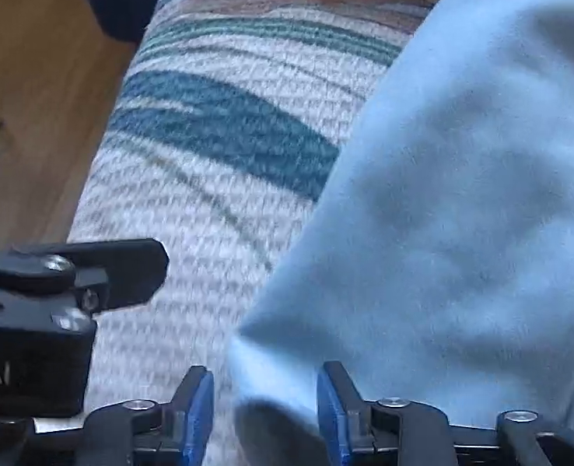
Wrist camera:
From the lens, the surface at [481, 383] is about 18 cm away.
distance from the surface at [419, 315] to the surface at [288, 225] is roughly 8 cm
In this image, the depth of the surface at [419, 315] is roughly 19 cm.
